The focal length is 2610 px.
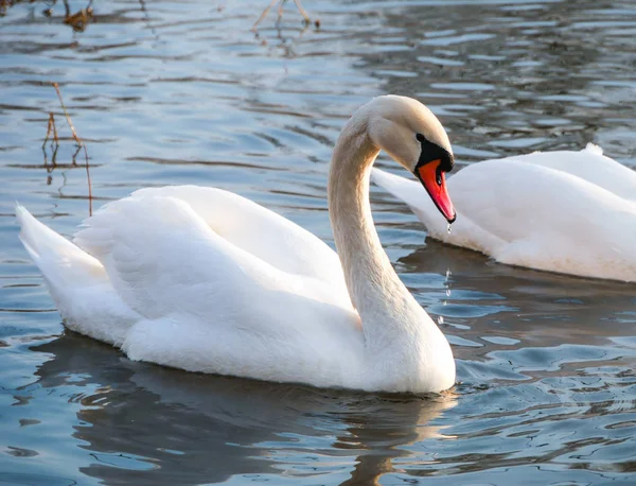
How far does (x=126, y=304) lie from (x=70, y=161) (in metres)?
7.86

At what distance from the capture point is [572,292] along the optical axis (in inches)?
676

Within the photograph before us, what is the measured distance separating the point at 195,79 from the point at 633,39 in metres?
6.54

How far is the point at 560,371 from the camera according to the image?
543 inches

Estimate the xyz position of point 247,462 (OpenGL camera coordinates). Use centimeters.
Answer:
(-31, -96, -1141)

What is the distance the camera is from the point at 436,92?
26906 millimetres

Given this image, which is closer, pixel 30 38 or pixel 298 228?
pixel 298 228

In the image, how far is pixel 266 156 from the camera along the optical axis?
2280 cm

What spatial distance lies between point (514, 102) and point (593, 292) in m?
9.15

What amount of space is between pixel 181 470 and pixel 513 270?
7399 mm

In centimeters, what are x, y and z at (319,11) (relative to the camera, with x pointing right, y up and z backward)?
(2, 315, -3553)

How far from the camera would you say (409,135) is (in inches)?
493

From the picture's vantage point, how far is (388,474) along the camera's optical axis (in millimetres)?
11148

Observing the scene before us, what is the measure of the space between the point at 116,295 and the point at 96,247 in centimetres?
30

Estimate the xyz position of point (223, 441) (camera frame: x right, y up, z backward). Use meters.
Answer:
(-0.43, -0.91, -11.92)

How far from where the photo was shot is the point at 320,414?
12508 mm

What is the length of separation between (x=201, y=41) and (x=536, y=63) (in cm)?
428

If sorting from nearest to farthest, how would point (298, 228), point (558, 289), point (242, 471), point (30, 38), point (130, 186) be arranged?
point (242, 471) < point (298, 228) < point (558, 289) < point (130, 186) < point (30, 38)

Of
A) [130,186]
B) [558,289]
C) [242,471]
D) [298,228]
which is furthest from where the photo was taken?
[130,186]

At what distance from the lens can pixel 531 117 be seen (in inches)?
985

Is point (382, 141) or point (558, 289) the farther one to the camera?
point (558, 289)

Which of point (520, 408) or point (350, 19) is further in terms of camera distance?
point (350, 19)

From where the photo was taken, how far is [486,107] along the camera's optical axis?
1014 inches
